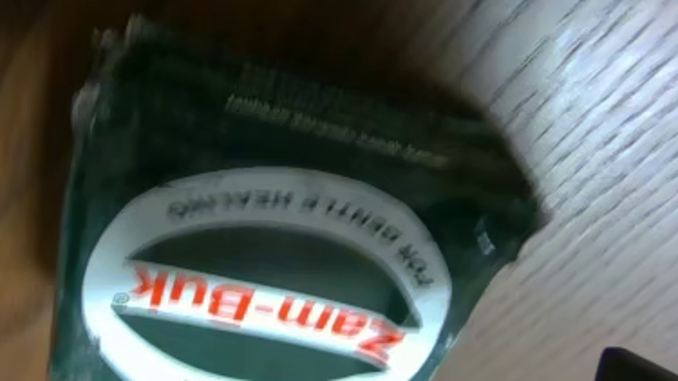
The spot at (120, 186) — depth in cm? 7.6cm
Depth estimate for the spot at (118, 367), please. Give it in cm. 9.2cm
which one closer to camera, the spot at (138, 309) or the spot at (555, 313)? The spot at (138, 309)
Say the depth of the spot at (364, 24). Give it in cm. 9.1cm
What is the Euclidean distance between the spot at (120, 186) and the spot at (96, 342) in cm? 3.0cm
